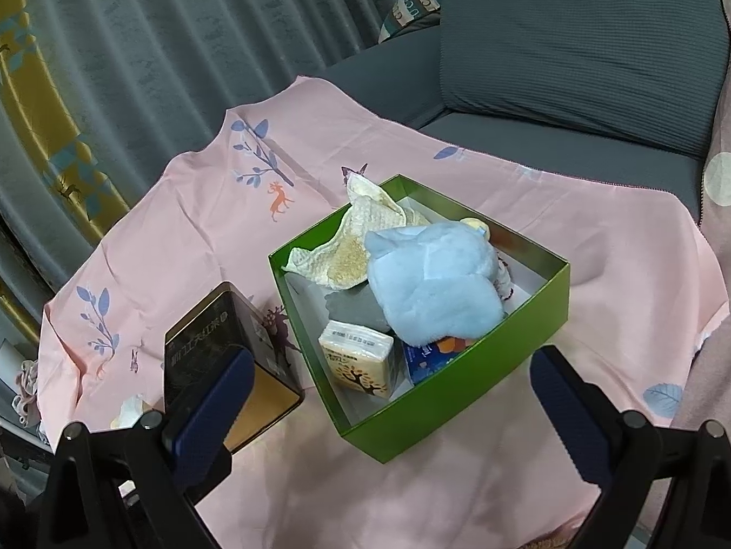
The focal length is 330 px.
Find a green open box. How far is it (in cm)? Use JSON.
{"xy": [502, 365], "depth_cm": 23.0}
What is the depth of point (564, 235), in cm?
33.9
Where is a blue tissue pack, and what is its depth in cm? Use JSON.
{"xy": [429, 358], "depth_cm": 23.7}
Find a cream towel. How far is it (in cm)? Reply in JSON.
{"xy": [351, 246], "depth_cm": 34.5}
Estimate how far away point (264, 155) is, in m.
0.617
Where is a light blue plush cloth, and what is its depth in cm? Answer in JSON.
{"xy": [432, 284], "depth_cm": 22.5}
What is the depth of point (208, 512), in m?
0.225
